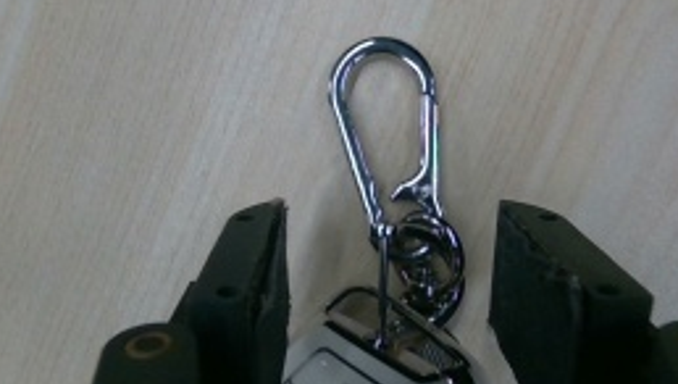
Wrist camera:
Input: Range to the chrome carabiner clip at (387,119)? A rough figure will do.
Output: 120mm
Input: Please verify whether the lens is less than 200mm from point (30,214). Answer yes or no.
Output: yes
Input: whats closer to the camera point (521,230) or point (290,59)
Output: point (521,230)
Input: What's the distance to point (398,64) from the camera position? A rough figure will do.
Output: 119mm
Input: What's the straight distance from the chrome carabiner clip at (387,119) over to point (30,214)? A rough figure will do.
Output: 84mm
